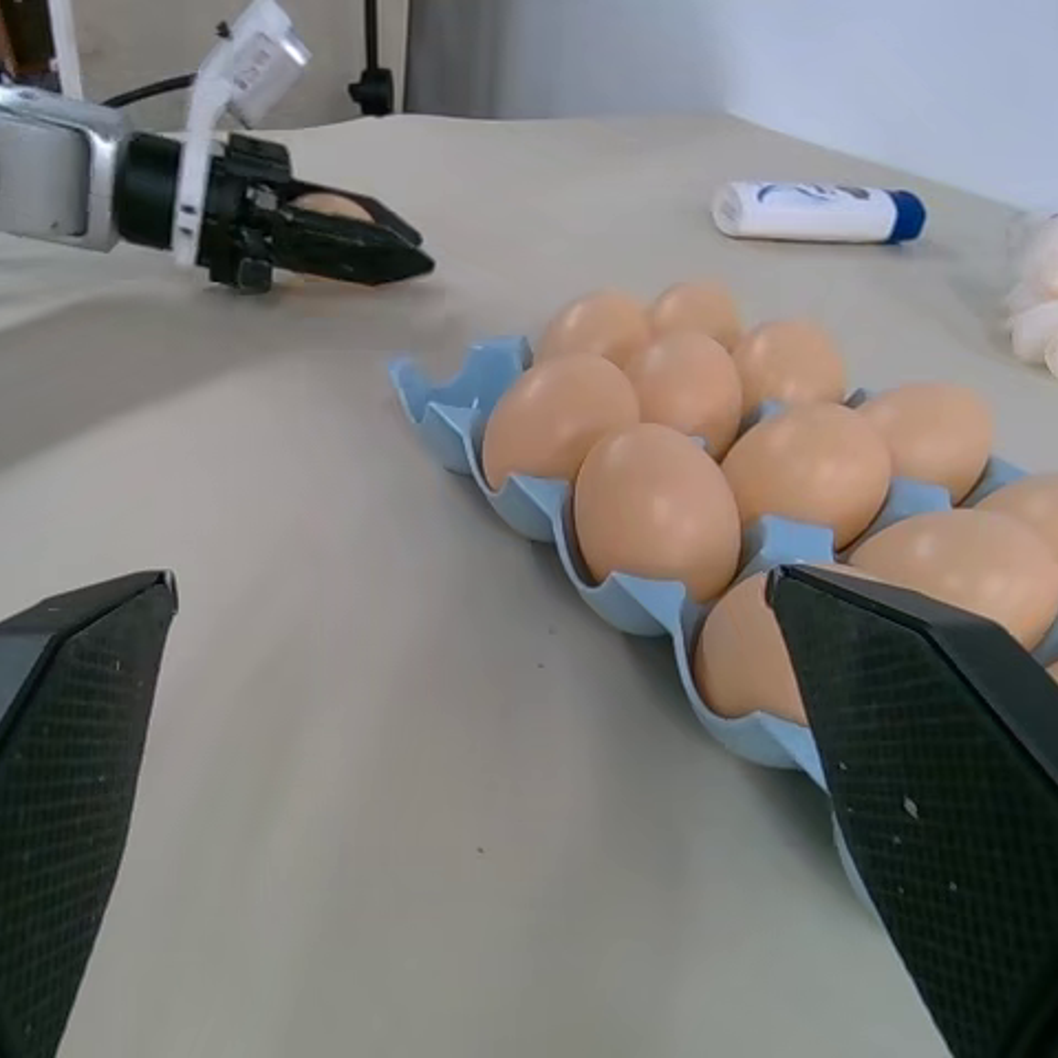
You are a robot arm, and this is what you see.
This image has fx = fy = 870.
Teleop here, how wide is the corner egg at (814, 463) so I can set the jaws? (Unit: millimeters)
42 millimeters
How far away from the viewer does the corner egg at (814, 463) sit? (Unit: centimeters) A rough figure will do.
24 centimeters
